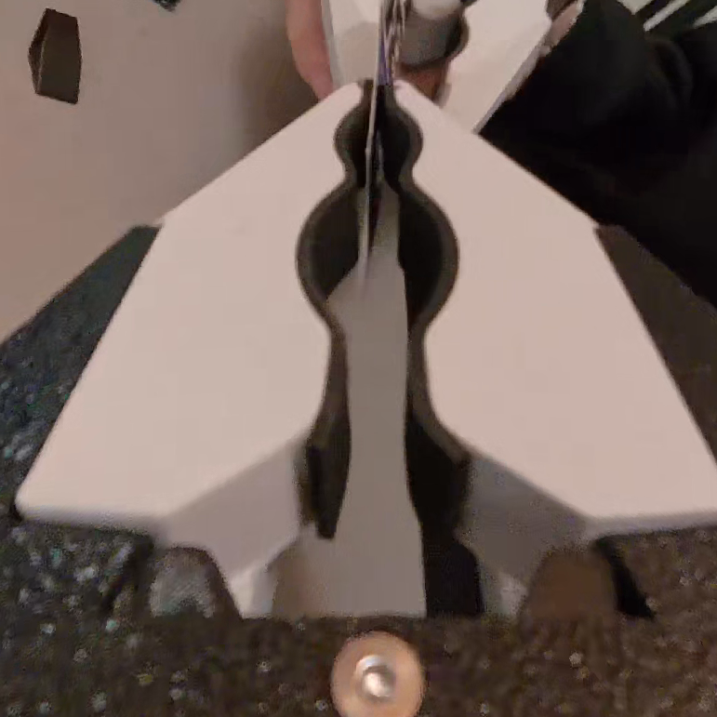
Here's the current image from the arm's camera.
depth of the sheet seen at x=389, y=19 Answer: 14.8 centimeters
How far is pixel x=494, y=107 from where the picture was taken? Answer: 18.2 centimeters
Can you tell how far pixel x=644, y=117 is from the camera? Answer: 35.4 centimeters
